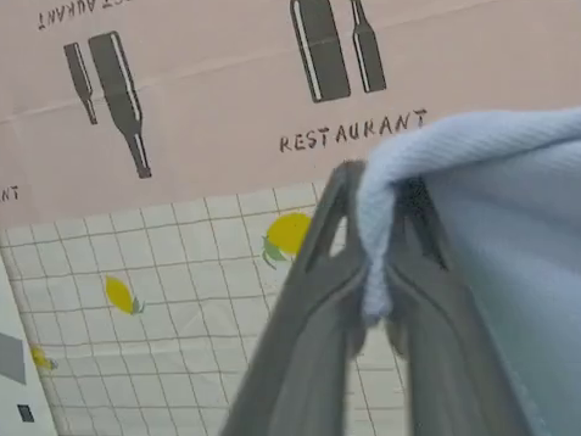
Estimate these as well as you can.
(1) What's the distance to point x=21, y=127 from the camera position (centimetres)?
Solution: Roughly 82.5 centimetres from the viewpoint.
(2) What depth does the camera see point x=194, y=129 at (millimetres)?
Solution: Estimated at 715 millimetres.
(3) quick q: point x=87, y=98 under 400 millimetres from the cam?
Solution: Nope.
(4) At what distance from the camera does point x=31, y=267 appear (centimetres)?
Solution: About 89.9 centimetres from the camera.
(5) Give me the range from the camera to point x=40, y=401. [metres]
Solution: Estimated at 0.975 metres.
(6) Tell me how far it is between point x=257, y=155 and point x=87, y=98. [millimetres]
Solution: That's roughly 244 millimetres.
